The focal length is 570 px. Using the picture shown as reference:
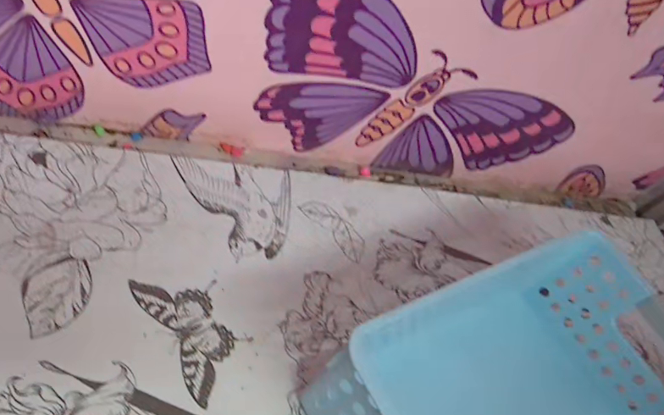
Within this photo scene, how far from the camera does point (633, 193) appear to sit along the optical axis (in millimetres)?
782

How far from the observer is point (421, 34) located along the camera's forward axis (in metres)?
0.512

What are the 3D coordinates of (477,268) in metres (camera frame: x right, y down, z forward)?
(0.119, 0.055, 0.565)

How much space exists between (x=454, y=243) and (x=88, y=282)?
0.338m

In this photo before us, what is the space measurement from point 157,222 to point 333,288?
147 millimetres

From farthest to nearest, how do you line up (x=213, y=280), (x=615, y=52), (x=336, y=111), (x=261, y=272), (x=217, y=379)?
(x=615, y=52)
(x=336, y=111)
(x=261, y=272)
(x=213, y=280)
(x=217, y=379)

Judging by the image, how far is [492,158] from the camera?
65.5 cm

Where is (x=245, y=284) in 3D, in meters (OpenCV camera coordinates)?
(-0.066, 0.053, 0.424)

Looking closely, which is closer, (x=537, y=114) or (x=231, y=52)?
(x=231, y=52)

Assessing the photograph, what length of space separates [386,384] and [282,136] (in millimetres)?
226

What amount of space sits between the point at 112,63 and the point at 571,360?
43.7 cm

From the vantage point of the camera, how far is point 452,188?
66.0 centimetres

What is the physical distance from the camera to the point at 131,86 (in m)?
0.446

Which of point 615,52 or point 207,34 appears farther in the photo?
point 615,52

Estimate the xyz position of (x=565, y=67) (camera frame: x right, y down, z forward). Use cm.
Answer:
(18.6, -10.7, 59.6)

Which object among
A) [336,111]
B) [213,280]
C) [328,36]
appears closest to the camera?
[213,280]

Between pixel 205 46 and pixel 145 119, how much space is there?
78 millimetres

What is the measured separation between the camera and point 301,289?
449mm

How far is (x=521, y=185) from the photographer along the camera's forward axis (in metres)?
0.702

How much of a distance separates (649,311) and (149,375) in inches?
14.79

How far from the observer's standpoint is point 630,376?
52.4 cm

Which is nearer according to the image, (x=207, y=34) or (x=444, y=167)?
(x=207, y=34)

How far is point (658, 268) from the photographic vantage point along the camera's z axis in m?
0.703
